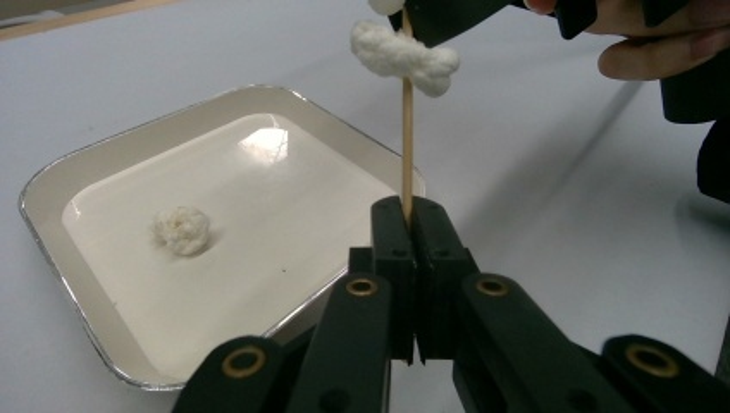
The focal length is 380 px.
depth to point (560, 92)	29.0 centimetres.
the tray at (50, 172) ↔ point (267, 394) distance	19.9 centimetres.
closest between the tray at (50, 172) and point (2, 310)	Point (2, 310).
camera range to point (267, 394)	4.7 centimetres.
